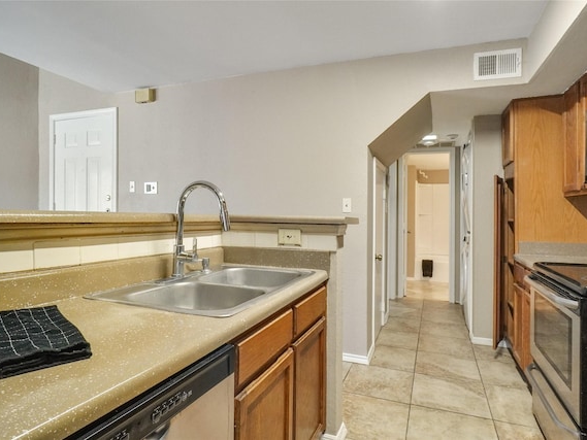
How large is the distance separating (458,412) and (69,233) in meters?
2.19

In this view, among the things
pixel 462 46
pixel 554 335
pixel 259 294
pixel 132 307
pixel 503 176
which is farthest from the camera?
pixel 503 176

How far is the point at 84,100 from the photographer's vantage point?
3.72 meters

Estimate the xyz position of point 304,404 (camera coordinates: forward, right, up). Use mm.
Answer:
(1383, 47, -753)

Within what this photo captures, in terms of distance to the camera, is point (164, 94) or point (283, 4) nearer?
point (283, 4)

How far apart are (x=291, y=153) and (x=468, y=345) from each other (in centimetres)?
231

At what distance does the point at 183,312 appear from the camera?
0.93 meters

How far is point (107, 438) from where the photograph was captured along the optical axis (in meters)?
0.54

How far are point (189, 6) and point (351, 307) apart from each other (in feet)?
7.80

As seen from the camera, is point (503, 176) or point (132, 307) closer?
point (132, 307)

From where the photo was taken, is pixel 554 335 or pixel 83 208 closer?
pixel 554 335

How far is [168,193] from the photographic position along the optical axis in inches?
134

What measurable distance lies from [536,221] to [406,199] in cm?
257

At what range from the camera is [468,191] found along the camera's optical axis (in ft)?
11.3

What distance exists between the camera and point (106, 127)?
3.63 meters

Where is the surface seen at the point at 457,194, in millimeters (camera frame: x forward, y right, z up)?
(4449, 2173, 341)

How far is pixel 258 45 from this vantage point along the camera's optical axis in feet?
8.41

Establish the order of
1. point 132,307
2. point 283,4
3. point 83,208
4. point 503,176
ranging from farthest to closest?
point 83,208
point 503,176
point 283,4
point 132,307

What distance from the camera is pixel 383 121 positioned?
262cm

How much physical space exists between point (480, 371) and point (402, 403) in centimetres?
82

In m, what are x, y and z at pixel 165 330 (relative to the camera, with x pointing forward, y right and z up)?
(0.80, -0.30, -0.26)

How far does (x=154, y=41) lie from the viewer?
2.58 meters

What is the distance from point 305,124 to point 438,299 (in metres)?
3.26
